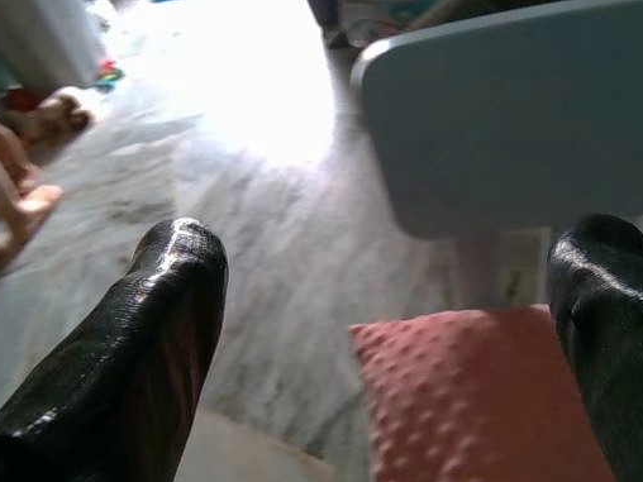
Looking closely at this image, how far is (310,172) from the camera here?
4.351ft

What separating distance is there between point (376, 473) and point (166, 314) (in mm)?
407

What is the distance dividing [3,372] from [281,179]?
744 millimetres

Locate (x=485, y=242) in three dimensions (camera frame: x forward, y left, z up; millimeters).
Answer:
(497, -161, -1)

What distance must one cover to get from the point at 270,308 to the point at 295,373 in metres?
0.164

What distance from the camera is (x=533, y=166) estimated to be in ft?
1.431

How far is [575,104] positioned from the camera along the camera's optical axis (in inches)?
15.73

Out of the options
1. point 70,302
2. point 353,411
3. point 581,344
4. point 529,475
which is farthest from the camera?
point 70,302

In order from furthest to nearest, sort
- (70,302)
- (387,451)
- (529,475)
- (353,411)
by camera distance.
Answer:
(70,302)
(353,411)
(387,451)
(529,475)

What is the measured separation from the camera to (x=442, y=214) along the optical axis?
0.474 meters

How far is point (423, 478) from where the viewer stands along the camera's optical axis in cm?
40.5

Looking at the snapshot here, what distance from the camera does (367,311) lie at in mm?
1018

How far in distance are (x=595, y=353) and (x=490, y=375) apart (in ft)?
1.213

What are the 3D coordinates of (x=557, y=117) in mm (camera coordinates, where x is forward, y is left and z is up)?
(407, -193, 101)

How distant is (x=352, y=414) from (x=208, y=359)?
0.849 meters

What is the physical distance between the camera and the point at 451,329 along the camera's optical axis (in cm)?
46.8

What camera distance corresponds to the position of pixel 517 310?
47.2cm

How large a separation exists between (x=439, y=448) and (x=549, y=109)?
0.942 feet

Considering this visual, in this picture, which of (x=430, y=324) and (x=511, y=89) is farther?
(x=430, y=324)

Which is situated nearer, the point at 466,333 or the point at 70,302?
the point at 466,333

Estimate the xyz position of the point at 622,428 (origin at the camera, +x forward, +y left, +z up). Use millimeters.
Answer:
(72, -44, -27)

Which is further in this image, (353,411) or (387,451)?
(353,411)

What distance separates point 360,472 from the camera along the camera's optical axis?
837mm
